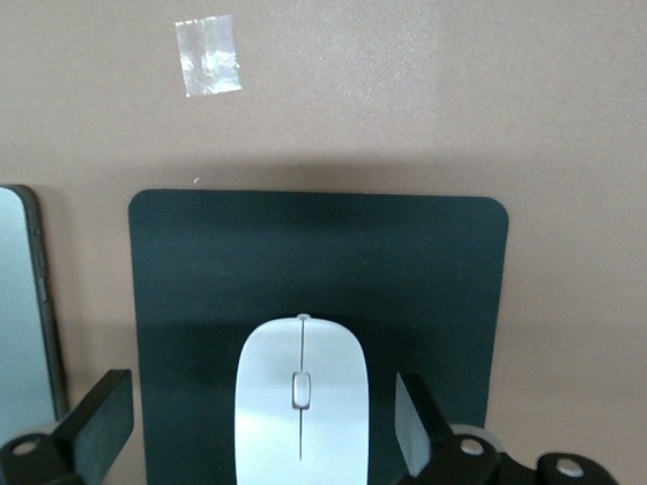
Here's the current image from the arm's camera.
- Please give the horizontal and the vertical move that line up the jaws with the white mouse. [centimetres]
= 1.4 to the right and 3.1 down
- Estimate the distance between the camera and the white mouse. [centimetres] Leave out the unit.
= 19.0
